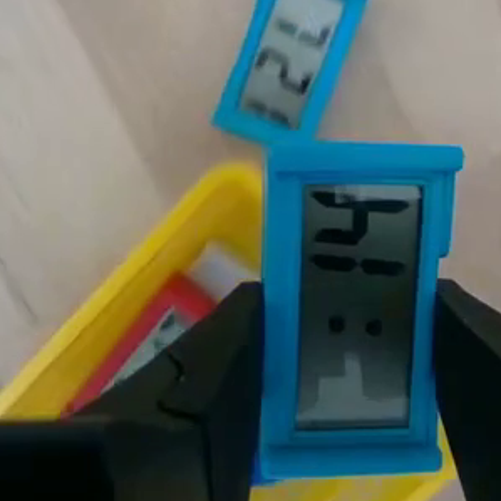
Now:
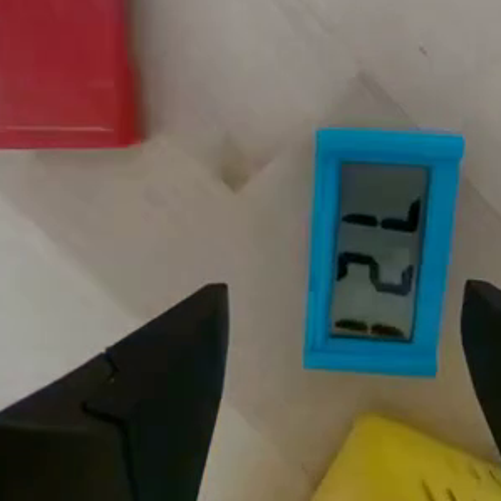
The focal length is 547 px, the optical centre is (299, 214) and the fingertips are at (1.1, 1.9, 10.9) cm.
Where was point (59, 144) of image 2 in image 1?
out of view
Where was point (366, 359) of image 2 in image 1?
[258, 131]
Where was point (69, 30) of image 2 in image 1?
out of view
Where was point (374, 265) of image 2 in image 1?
[285, 65]
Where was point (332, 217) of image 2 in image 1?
[265, 19]
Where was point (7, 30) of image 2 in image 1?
out of view
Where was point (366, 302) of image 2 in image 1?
[271, 90]
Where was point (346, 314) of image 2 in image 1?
[254, 94]
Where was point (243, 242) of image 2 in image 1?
[192, 33]
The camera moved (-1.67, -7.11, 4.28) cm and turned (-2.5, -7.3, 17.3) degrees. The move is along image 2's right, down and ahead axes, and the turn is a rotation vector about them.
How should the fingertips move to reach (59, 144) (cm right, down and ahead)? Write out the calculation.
In image 1: out of view, so can't triangulate
Depth ≈ 13.1 cm
Right of the camera = (x − centre x) × depth / focal length = (59 − 299) × 13.1 / 547 = -5.7 cm
Down from the camera = (y − centre y) × depth / focal length = (144 − 214) × 13.1 / 547 = -1.7 cm
From the fingertips = (right, down, depth) − fingertips = (-5.7, -1.7, 13.1) − (1.1, 1.9, 10.9) = (-6.8, -3.6, 2.2) cm
Between the fingers? no
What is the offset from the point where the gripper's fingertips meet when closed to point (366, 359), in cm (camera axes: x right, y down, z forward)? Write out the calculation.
In image 1: (258, 131)
Lens distortion: small
Corrected for the turn = (258, 131) rotated by (2.5, 7.3, -17.3) degrees = (300, 113)
Shift in y = 113 − 359 = -246 px
Pixels from centre = 113 − 214 = -101 px
Depth = (focal length × move down − pixels from centre × move ahead) / shift = (547 × (-7.11) − (-101) × 4.28) / (-246) = (-3889.17 − (-432.28)) / (-246) = -3456.89 / (-246) = 14.1 cm
Right of the camera = (x − centre x) × depth / focal length = (366 − 299) × 14.1 / 547 = 1.7 cm
Down from the camera = (y − centre y) × depth / focal length = (359 − 214) × 14.1 / 547 = 3.7 cm
From the fingertips = (right, down, depth) − fingertips = (1.7, 3.7, 14.1) − (1.1, 1.9, 10.9) = (0.6, 1.8, 3.2) cm
Between the fingers? no
